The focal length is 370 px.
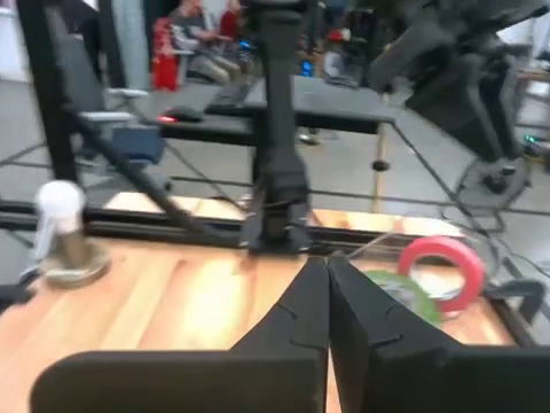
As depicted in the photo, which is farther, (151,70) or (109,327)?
(151,70)

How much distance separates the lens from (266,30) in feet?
1.83

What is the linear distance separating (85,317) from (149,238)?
199 millimetres

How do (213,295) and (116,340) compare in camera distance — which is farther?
(213,295)

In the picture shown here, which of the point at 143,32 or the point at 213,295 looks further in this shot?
the point at 143,32

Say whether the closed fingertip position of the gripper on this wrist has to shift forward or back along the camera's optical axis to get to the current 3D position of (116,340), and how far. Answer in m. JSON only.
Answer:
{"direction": "forward", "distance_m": 0.382}

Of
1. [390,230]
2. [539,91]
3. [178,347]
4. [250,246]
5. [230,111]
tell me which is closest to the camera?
[178,347]

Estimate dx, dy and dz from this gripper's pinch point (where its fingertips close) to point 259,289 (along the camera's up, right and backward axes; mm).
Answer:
(-114, -39, -487)

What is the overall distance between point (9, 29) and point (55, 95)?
5.67m

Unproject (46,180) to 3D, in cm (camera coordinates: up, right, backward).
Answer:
(19.1, -169.1, -281.2)

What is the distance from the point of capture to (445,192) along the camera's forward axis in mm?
3123

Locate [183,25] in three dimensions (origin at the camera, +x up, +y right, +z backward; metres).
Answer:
(1.903, -0.956, -3.957)

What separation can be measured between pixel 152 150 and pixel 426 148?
314.6 cm

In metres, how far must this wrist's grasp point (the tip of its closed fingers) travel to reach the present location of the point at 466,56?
0.23

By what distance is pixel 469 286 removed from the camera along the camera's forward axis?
528 mm

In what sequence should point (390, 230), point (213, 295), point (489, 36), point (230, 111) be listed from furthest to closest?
point (230, 111) > point (390, 230) > point (213, 295) > point (489, 36)

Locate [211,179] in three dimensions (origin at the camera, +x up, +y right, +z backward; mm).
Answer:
(213, -502, -2988)

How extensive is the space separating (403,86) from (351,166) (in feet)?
10.72

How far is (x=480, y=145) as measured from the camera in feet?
0.90

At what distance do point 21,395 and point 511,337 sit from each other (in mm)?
640

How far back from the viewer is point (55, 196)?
0.54 meters

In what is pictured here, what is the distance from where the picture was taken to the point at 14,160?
302.3cm

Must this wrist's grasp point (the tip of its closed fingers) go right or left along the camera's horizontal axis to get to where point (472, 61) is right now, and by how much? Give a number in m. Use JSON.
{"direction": "right", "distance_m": 0.125}

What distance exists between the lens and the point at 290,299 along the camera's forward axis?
7.5cm

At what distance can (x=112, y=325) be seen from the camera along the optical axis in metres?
0.51

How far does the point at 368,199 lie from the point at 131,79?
3.35m

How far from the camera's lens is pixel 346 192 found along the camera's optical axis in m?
2.98
